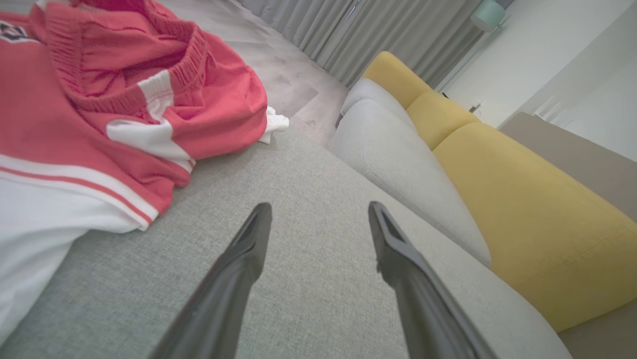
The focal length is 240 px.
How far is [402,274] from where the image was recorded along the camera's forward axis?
74 millimetres

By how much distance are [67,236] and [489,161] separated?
1358 millimetres

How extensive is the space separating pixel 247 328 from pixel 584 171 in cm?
149.5

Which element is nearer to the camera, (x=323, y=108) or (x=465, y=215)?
(x=465, y=215)

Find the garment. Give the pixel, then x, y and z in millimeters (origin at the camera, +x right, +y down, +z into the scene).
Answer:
(100, 109), at (-132, -49, 142)

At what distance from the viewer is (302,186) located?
0.289 m

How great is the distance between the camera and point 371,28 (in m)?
3.096

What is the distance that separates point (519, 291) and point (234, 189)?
88.5cm

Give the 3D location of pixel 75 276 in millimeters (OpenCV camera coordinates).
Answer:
(-129, 46, 123)

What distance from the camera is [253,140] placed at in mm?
251

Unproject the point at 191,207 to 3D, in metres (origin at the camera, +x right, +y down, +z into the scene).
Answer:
(-0.098, 0.013, 0.186)

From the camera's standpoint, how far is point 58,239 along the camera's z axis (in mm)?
117

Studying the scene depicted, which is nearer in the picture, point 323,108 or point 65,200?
point 65,200

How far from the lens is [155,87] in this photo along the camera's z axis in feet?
0.509

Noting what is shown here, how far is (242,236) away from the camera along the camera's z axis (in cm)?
8.4

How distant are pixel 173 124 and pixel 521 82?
2384 mm

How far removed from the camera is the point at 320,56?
3327 millimetres

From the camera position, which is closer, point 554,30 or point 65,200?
point 65,200
